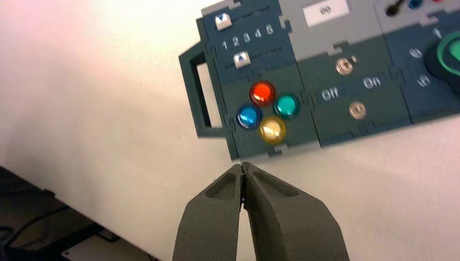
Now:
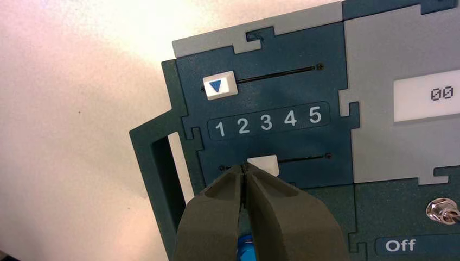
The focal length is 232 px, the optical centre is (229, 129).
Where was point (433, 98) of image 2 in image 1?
[322, 13]
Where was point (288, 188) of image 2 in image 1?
on the gripper
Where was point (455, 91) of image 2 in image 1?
[331, 9]
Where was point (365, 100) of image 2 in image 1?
[291, 18]
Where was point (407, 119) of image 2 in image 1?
[313, 24]
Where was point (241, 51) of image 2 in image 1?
[232, 8]
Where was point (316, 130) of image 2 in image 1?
[271, 37]
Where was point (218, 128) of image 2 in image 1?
[223, 45]
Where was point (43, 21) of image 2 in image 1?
[128, 34]
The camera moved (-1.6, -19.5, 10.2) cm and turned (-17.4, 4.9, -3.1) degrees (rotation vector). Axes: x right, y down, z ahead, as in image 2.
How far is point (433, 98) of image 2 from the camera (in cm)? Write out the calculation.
Match in image 1: (322, 13)
Lens distortion: small
Corrected for the turn = (322, 13) rotated by (17.4, -4.9, 3.1) degrees = (327, -81)
Parallax in y = -81 - 98 = -179 px
Pixels from centre = -81 - 129 = -210 px
Depth = (focal length × move down - pixels from centre × move ahead) / parallax = (232 × (-19.5) - (-210) × 10.2) / (-179) = (-4524 - (-2142)) / (-179) = -2382 / (-179) = 13.3 cm
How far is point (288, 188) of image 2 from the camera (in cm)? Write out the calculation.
Match in image 1: it moves with the camera, so can't triangulate
Depth by eye ≈ 9.5 cm
